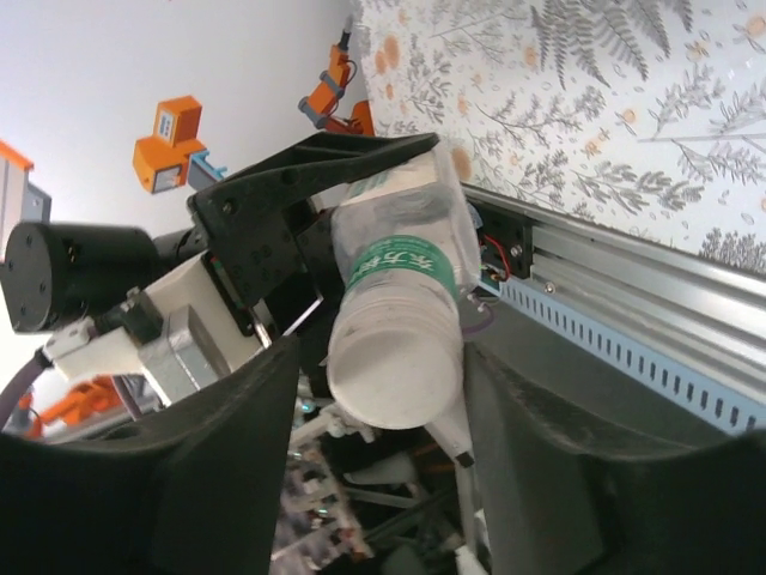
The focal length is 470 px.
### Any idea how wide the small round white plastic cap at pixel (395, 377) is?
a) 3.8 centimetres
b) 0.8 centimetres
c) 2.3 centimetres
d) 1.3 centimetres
a

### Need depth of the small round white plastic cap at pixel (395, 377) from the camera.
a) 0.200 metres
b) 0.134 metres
b

